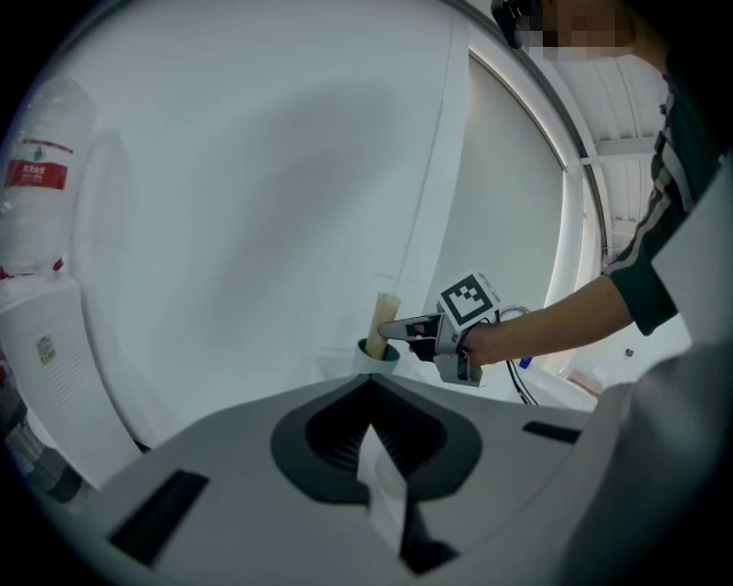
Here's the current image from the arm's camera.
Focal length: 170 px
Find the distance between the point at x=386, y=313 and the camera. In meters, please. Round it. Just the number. 0.31
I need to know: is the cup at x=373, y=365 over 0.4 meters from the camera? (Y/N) N
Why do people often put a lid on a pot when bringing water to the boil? A lid traps heat and steam, so the water boils sooner and less energy is wasted.
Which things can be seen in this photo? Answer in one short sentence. There is a water dispenser with a large bottle, a small container holding a pale tan object, a person's arm with a gripper device, and a cube with a black-and-white marker.
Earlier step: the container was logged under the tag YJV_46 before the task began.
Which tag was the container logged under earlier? YJV_46
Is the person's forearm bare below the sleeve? Yes, it is bare.
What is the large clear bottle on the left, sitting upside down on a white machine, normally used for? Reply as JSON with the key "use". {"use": "supplying drinking water to a dispenser"}
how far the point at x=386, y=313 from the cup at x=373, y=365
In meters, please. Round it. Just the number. 0.10
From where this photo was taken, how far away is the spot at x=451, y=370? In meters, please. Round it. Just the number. 0.23
